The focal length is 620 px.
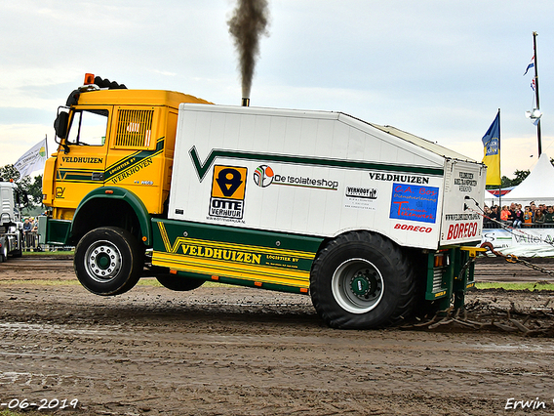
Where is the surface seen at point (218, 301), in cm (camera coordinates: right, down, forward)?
(-109, 175, 1173)

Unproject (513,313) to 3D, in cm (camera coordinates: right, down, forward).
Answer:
(349, 156, 915)

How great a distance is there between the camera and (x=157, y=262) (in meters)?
9.32

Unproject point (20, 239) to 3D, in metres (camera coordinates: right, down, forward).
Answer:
(-9.95, 1.23, 24.36)

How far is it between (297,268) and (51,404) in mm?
4223

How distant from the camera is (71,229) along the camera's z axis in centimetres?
985

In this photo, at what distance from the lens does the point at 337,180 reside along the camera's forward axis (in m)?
8.52

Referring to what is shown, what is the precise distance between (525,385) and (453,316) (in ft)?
10.9

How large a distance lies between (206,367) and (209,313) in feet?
12.5

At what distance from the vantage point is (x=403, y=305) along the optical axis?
323 inches

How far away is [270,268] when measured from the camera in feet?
28.8

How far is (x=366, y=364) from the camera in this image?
6.44 meters

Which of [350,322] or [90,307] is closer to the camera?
[350,322]

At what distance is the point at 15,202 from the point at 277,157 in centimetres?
1845

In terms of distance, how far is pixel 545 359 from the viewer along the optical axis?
21.5 ft

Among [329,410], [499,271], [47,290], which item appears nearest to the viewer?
[329,410]

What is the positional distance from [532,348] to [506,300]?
15.5ft

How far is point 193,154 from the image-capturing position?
30.2 feet

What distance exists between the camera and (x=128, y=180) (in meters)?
9.61

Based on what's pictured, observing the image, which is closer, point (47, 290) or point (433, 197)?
point (433, 197)

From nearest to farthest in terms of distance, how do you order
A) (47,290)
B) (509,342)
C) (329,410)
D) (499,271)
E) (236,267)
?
1. (329,410)
2. (509,342)
3. (236,267)
4. (47,290)
5. (499,271)

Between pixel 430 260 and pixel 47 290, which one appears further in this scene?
pixel 47 290

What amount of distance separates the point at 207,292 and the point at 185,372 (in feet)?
23.9
